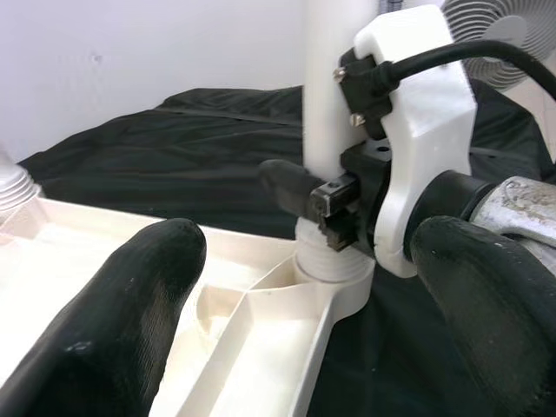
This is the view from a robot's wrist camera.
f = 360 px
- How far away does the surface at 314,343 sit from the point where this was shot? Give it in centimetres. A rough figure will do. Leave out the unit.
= 20
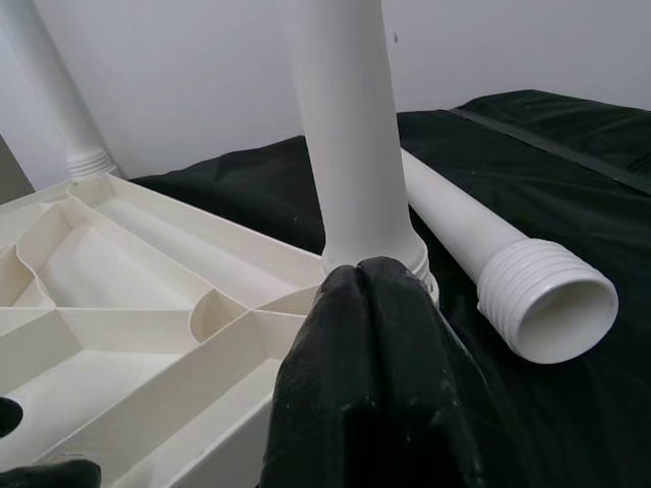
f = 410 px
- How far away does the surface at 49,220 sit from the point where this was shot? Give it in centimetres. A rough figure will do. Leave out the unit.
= 35
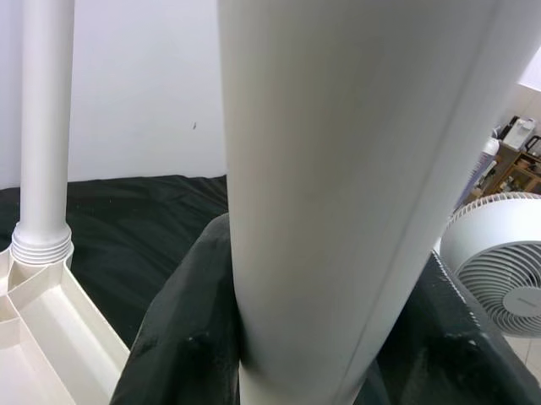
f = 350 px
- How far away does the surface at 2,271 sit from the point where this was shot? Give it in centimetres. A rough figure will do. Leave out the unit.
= 39
